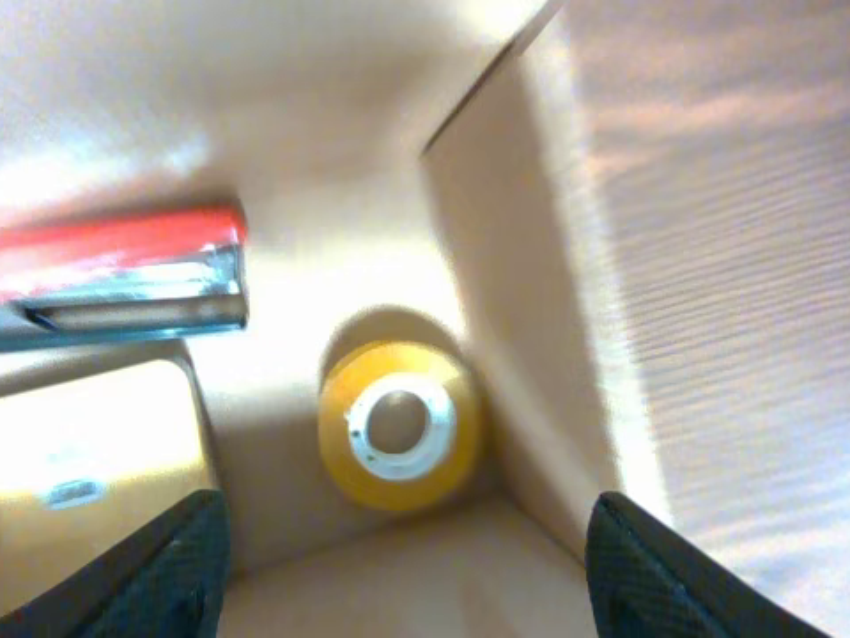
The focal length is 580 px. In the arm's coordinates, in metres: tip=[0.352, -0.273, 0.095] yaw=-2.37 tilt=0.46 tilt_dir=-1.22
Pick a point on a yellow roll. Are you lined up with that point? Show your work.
Yellow roll: at (402, 481)
Going straight down, the gripper lands at: (344, 410)
Offset right in the picture ≈ 0.019 m
Offset up in the picture ≈ -0.024 m
Picture right, in the arm's axes = (cos(yaw), sin(yaw)) = (cos(-2.37), sin(-2.37)) = (-0.717, -0.697)
Picture up, in the arm's axes = (-sin(yaw), cos(yaw)) = (0.697, -0.717)
Move = offset right × picture right + offset up × picture up = 0.019 × (-0.717, -0.697) + (-0.024) × (0.697, -0.717) = (-0.030, 0.004) m
Target = tip + move = (0.352, -0.273) + (-0.030, 0.004) = (0.322, -0.269) m
Length of the move = √((-0.030)² + 0.004²) = 0.030 m
Lined up (within 0.02 m)? 0.030 ≥ 0.02, so no
